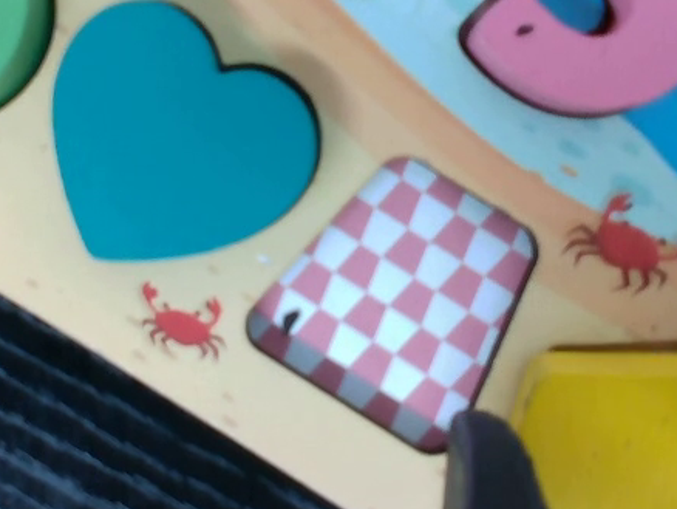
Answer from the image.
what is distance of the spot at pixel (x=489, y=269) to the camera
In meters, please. About 0.126 m from the camera.
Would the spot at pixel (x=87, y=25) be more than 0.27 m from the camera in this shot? Nope
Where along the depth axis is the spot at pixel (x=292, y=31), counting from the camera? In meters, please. Its depth is about 0.118 m.
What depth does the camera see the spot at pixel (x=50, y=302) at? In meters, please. 0.123 m or so.
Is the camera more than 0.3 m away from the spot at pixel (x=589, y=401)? Nope
